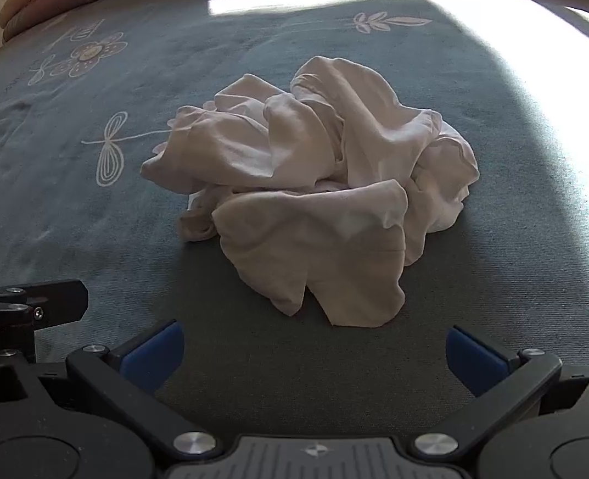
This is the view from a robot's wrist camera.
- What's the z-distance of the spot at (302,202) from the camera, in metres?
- It's 0.229 metres away.
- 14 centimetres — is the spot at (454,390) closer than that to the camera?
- no
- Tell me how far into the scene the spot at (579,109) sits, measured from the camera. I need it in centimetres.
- Roughly 34.9 centimetres.
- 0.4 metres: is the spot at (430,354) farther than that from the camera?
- no
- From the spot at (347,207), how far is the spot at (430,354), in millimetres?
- They're about 103 millimetres apart.
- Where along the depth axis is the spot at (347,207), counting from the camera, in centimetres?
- Estimated at 22.6 centimetres.
